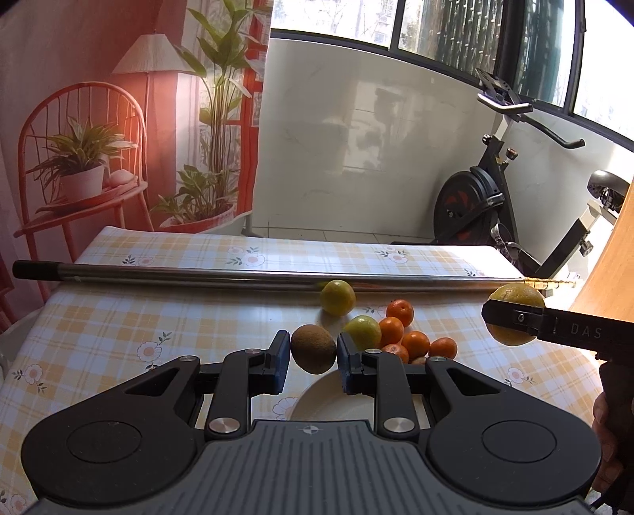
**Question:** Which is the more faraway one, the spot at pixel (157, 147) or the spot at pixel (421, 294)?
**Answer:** The spot at pixel (157, 147).

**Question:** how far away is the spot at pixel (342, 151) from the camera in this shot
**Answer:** 139.8 cm.

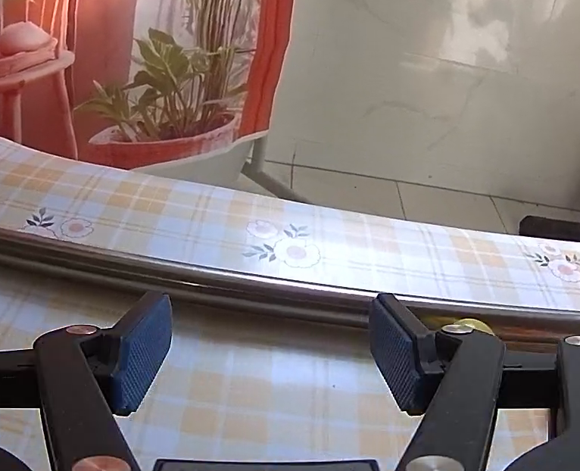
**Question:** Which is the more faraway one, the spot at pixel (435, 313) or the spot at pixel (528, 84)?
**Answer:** The spot at pixel (528, 84).

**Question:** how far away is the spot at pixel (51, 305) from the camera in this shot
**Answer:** 36.8 cm.

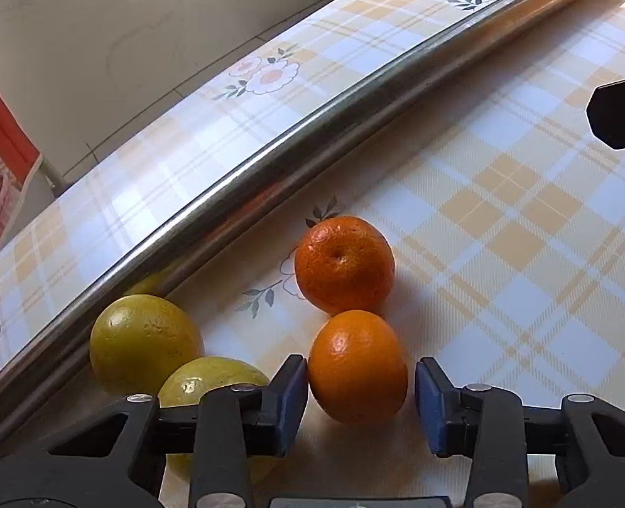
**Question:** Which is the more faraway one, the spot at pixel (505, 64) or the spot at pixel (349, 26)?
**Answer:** The spot at pixel (349, 26).

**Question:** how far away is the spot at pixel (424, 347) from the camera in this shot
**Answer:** 17.7 cm.

